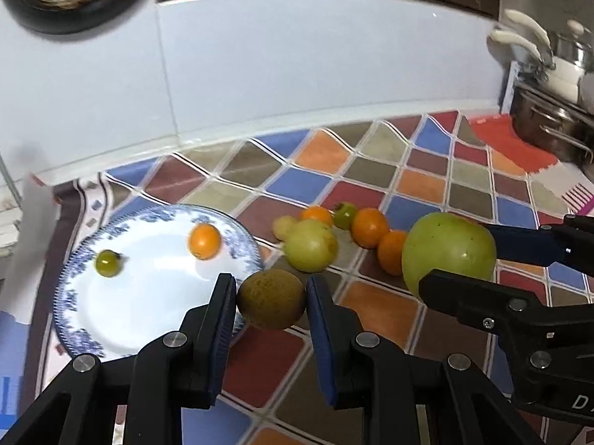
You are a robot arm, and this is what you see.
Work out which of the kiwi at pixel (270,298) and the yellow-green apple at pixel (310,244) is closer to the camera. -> the kiwi
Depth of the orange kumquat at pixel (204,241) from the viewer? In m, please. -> 0.293 m
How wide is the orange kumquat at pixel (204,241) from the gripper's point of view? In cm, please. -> 3.5 cm
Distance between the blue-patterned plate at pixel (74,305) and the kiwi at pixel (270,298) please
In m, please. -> 0.244 m
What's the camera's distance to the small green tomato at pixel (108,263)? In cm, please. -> 27.7 cm
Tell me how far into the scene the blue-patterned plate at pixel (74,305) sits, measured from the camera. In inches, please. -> 9.8 in
